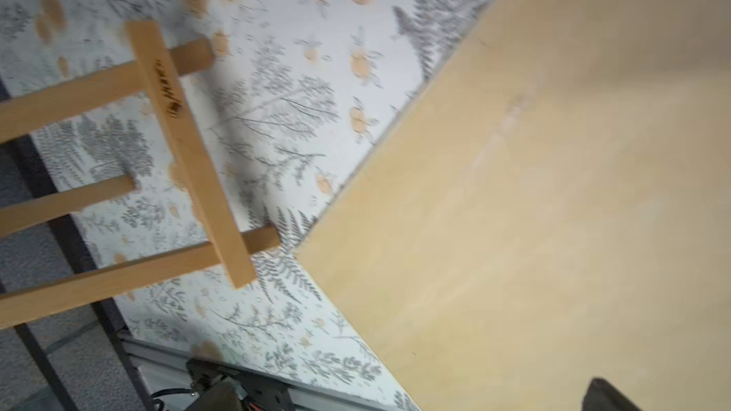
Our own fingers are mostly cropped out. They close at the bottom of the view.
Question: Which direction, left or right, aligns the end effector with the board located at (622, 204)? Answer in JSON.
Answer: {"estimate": "right"}

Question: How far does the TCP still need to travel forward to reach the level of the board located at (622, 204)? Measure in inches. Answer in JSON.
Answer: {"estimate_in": 4}

